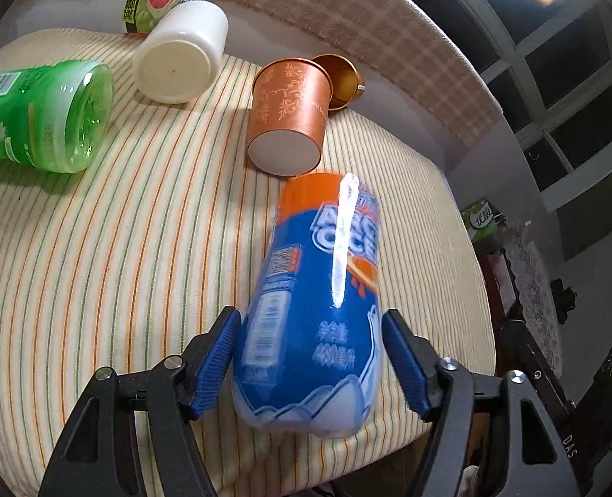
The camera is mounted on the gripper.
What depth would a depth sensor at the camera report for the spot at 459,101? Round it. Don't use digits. thirty-five centimetres
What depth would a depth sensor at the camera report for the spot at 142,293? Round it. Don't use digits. eleven centimetres
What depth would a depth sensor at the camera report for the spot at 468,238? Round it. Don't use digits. thirty-eight centimetres
